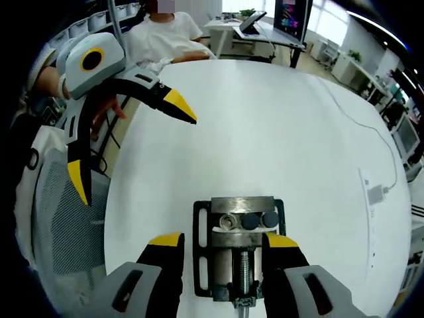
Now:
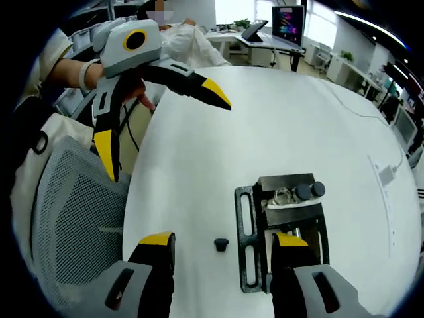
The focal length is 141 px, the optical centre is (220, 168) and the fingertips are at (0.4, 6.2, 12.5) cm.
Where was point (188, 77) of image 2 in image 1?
[150, 89]
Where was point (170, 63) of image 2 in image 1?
[135, 73]
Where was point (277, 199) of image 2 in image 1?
[222, 223]
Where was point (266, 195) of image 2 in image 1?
[216, 216]
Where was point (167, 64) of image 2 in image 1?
[131, 75]
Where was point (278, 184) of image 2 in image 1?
[227, 207]
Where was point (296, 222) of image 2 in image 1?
[243, 246]
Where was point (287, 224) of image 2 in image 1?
[231, 247]
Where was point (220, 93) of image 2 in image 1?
[184, 105]
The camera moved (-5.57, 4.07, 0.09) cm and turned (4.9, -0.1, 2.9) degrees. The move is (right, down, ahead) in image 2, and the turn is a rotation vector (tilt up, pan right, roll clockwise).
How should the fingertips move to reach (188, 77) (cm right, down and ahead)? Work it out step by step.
Match in image 1: (150, 89)
Lens distortion: too large to triangulate
Depth by eye ~ 14.4 cm
Right of the camera ~ -3.9 cm
Down from the camera ~ -11.3 cm
Offset = (right, down, depth) - fingertips = (-3.9, -11.3, 14.4) - (0.4, 6.2, 12.5) = (-4.3, -17.5, 1.9) cm
Between the fingers? no
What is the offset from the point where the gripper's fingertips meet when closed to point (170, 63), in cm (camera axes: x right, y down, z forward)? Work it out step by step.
Match in image 1: (135, 73)
Lens distortion: too large to triangulate
Depth by eye ~ 14.1 cm
Right of the camera ~ -6.7 cm
Down from the camera ~ -14.2 cm
Offset = (right, down, depth) - fingertips = (-6.7, -14.2, 14.1) - (0.4, 6.2, 12.5) = (-7.1, -20.4, 1.6) cm
Between the fingers? no
